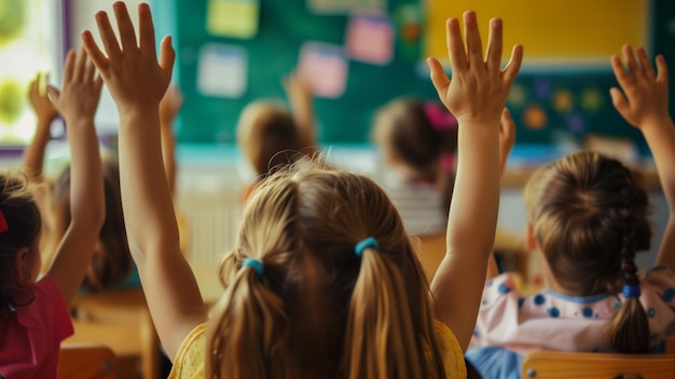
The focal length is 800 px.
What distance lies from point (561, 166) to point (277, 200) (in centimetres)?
87

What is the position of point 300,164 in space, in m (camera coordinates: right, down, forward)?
(-0.06, -0.04, 1.35)

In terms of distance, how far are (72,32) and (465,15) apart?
347 centimetres

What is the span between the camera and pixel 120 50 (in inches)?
46.6

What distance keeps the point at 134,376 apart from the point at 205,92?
2.34m

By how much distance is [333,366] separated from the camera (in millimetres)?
1060

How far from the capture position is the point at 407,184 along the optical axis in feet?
10.3

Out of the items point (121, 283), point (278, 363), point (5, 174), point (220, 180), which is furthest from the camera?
point (220, 180)

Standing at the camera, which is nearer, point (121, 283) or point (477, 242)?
point (477, 242)

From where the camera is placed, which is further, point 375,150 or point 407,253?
point 375,150

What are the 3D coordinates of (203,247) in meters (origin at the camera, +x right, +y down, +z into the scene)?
(-0.73, 0.32, 4.39)

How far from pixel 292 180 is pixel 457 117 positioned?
33 cm

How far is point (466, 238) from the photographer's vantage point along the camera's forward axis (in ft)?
4.09

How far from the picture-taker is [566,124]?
4.83 meters

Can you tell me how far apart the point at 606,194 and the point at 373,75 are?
119 inches

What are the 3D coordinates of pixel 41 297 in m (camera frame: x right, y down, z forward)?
(-0.53, 0.19, 1.43)

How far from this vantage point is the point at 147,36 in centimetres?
117

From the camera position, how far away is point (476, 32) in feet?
3.90

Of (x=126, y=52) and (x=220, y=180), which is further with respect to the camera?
(x=220, y=180)

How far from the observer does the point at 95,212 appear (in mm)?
1584

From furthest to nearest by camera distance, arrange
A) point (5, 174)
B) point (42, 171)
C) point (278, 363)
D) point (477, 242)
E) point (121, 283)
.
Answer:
point (121, 283) → point (42, 171) → point (5, 174) → point (477, 242) → point (278, 363)

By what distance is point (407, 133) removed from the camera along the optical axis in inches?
126

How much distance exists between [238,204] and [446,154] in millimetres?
1482
